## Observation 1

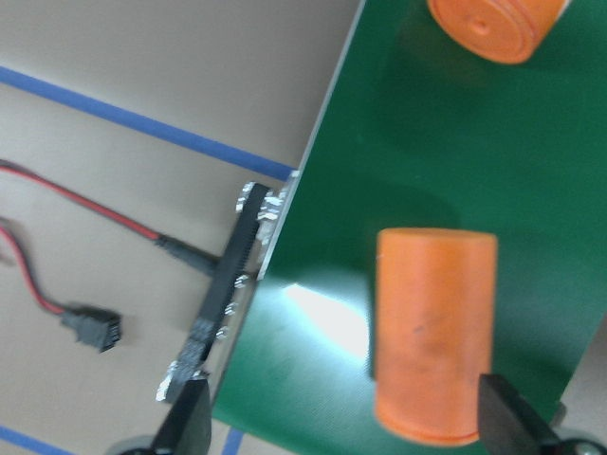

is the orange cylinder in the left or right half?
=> right
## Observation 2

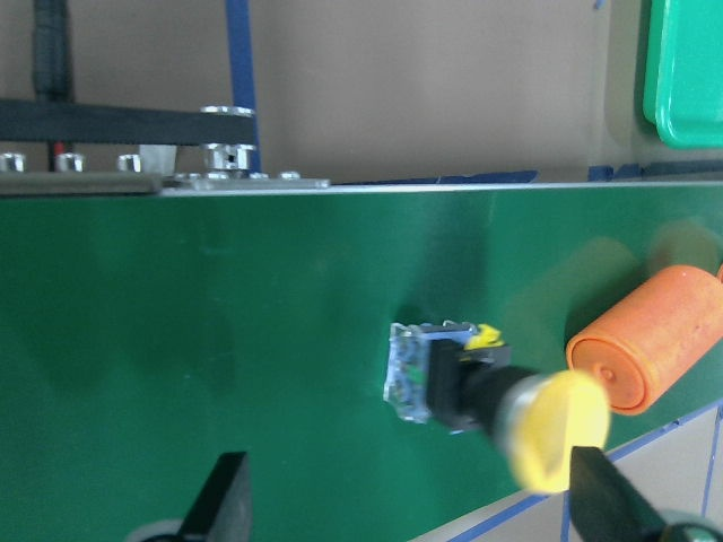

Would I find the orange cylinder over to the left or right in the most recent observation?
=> right
